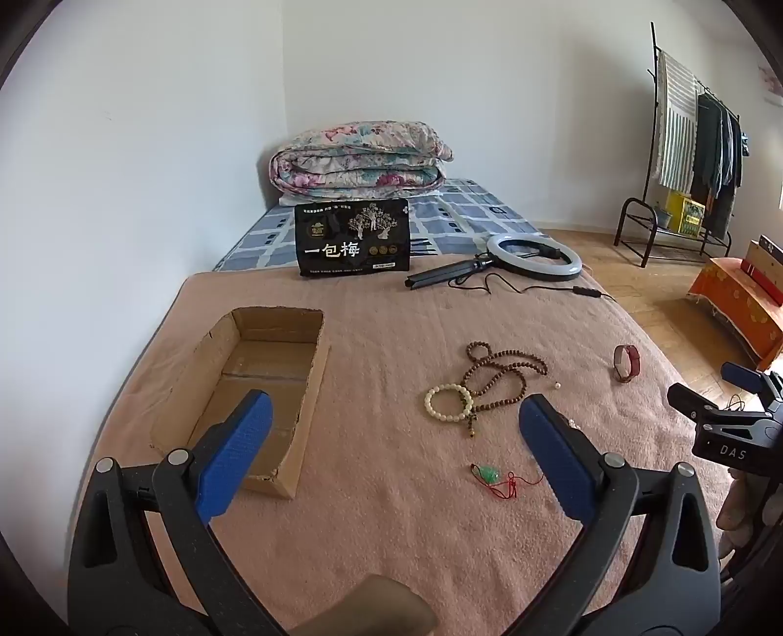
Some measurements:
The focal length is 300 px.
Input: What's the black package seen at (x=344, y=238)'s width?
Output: The black package seen at (x=344, y=238) has a width of 14.9 centimeters.
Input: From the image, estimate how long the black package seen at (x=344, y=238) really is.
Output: At full length, the black package seen at (x=344, y=238) measures close to 23.4 centimeters.
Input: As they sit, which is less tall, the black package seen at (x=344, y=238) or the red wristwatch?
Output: Of the black package seen at (x=344, y=238) and the red wristwatch, the red wristwatch is less tall.
